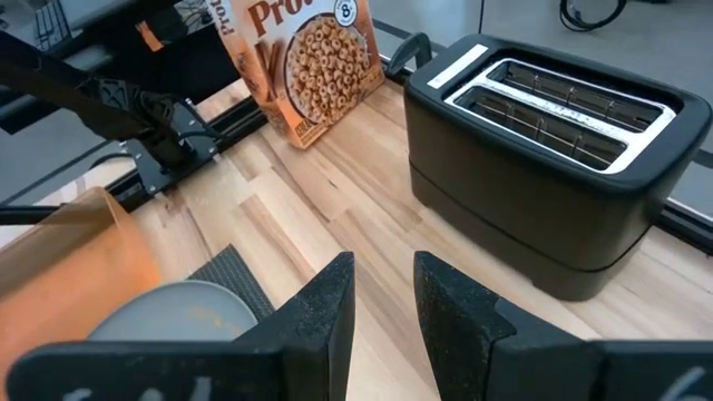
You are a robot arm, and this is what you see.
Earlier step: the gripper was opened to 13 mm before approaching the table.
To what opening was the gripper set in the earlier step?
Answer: 13 mm
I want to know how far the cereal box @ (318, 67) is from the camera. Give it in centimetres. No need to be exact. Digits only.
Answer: 52
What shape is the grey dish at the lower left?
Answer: Round
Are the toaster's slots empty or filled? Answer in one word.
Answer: Empty
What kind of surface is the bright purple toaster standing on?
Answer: Wood, but the toaster is black
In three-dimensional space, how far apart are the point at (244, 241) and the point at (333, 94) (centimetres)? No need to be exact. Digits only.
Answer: 25
